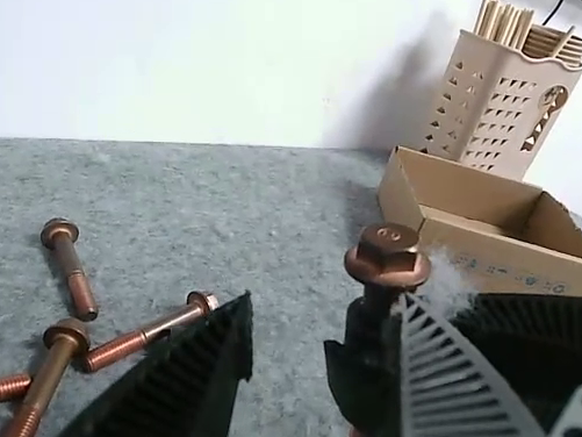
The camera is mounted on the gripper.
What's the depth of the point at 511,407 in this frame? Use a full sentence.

In this image, the depth of the point at 511,407 is roughly 83 millimetres.

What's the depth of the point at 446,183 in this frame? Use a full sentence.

In this image, the depth of the point at 446,183 is roughly 567 millimetres.

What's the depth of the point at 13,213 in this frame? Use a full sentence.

In this image, the depth of the point at 13,213 is roughly 361 millimetres.

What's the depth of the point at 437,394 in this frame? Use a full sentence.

In this image, the depth of the point at 437,394 is roughly 86 millimetres.

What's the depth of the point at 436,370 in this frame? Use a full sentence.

In this image, the depth of the point at 436,370 is roughly 91 millimetres.

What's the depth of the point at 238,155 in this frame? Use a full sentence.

In this image, the depth of the point at 238,155 is roughly 558 millimetres.

